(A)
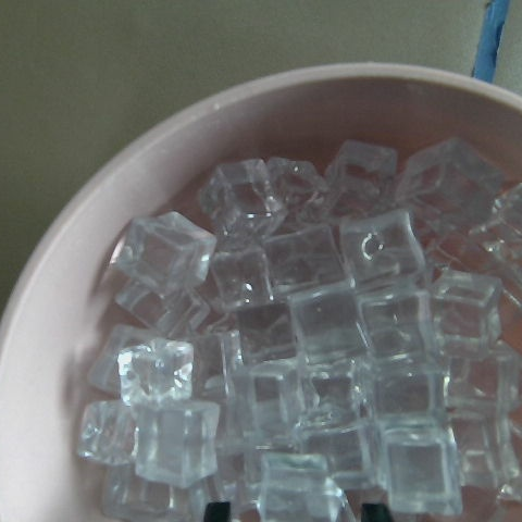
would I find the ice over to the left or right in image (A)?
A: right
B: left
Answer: A
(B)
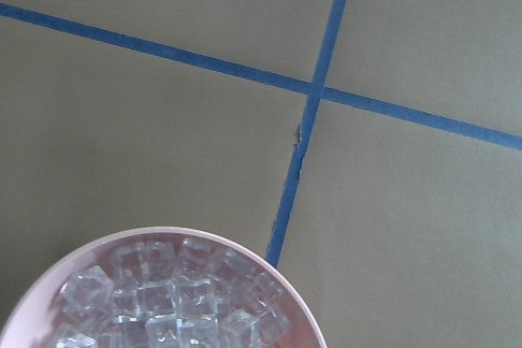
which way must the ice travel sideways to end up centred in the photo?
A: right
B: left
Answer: A
